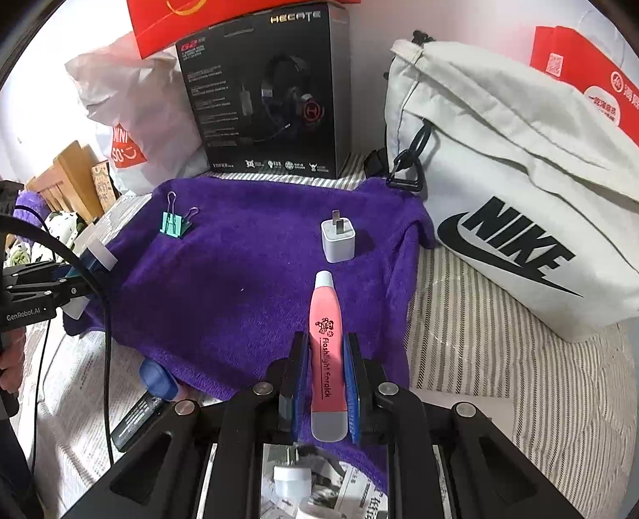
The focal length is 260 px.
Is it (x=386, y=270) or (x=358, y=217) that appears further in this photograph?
(x=358, y=217)

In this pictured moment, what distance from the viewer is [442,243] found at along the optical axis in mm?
223

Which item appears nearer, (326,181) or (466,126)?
(466,126)

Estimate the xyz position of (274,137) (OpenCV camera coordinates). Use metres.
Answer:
(-0.059, -0.159, 0.301)

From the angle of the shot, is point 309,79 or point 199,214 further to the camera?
point 199,214

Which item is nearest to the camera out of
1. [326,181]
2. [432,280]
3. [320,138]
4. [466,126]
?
[466,126]

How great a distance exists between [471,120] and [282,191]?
19.7cm

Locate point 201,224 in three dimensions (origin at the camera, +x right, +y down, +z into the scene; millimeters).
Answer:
(-144, -45, 284)

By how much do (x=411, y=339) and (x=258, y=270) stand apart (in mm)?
145

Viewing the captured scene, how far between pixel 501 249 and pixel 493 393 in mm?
114

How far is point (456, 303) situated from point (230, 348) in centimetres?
19.3

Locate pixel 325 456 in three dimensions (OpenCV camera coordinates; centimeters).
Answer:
(0.3, 12.8, 12.9)

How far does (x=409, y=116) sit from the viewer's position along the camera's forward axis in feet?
0.582

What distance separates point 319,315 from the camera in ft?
0.404

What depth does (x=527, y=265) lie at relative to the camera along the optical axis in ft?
0.497

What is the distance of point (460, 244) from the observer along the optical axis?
0.202m

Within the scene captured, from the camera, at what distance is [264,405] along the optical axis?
67 millimetres

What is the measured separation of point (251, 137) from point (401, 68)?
217 millimetres

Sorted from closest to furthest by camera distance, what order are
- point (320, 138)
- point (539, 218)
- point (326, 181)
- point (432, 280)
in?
1. point (539, 218)
2. point (432, 280)
3. point (320, 138)
4. point (326, 181)

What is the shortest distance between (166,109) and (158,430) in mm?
381

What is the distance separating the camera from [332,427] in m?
0.091

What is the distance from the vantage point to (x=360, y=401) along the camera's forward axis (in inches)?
2.63

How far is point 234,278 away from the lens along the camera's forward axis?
0.740 ft
